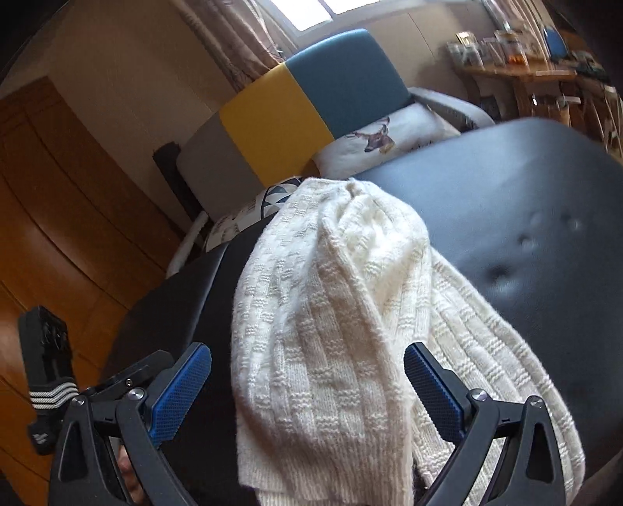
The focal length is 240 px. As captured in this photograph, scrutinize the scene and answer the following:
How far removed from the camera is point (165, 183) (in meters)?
1.344

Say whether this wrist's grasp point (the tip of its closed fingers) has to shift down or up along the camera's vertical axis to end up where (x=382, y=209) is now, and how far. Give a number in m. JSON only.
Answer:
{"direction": "up", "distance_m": 0.110}

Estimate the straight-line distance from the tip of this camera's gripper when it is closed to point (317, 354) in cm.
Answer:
4.6

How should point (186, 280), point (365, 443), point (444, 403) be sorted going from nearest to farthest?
1. point (444, 403)
2. point (365, 443)
3. point (186, 280)

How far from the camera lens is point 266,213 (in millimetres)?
850

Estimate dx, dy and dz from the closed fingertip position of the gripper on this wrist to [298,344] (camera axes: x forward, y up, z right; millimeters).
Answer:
(53, -20, -8)

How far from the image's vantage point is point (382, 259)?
206 mm

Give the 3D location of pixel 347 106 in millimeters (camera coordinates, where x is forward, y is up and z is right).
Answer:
(768, 650, 158)

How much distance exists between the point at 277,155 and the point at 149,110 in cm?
96.0

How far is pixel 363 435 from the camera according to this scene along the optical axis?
12.1 cm

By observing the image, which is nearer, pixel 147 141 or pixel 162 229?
pixel 147 141

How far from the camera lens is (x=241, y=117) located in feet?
2.851

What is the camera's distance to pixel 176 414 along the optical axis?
67mm

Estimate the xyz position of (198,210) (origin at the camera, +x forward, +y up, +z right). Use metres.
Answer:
(1.247, 0.350, -0.623)

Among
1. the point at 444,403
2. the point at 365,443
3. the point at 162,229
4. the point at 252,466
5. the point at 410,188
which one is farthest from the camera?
the point at 162,229

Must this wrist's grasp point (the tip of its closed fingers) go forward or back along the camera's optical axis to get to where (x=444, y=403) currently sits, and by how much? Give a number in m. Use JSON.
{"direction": "back", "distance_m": 0.064}

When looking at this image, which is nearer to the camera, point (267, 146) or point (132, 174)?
point (267, 146)

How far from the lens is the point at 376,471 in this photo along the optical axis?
106 millimetres

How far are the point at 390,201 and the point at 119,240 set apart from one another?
154.3 cm

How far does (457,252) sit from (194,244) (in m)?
1.143

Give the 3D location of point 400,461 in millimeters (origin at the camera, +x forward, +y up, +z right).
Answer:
(105, -117, 57)

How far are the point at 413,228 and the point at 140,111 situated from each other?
65.12 inches

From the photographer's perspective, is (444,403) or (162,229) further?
(162,229)

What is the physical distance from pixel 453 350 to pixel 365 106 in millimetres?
933

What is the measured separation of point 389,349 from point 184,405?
4.78 inches

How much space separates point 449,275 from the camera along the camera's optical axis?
0.201 meters

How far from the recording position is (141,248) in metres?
1.287
